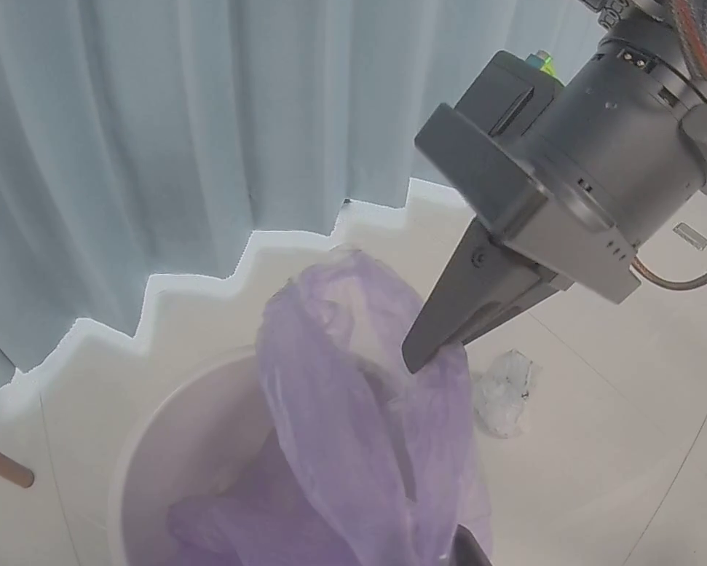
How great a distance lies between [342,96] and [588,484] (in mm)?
738

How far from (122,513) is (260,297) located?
19.30 inches

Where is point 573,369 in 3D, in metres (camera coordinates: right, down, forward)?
(0.371, 0.142, 0.557)

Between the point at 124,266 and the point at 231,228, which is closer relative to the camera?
the point at 124,266

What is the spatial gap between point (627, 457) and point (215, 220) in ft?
2.433

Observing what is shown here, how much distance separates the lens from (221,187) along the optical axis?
58.9cm

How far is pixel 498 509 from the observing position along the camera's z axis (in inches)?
15.69

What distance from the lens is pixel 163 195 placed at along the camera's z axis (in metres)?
0.563

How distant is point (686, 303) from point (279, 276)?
3.054ft

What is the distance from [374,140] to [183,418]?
624 millimetres

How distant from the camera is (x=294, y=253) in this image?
75.9 centimetres

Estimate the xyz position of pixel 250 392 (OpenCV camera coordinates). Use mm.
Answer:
(-87, 88, 302)

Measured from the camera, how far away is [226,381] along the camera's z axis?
28.6 centimetres

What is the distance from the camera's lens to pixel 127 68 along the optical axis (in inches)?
17.09

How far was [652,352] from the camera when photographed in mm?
583

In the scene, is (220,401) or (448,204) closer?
(220,401)

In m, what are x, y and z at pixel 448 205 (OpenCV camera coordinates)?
(0.229, -0.195, 0.911)

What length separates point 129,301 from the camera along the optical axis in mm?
573

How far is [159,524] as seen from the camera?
22.0 cm

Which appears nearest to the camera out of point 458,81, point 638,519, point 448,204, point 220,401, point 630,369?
point 220,401

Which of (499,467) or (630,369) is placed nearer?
(499,467)

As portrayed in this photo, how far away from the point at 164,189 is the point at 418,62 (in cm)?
46.2

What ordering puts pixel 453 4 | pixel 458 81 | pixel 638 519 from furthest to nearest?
pixel 458 81
pixel 453 4
pixel 638 519
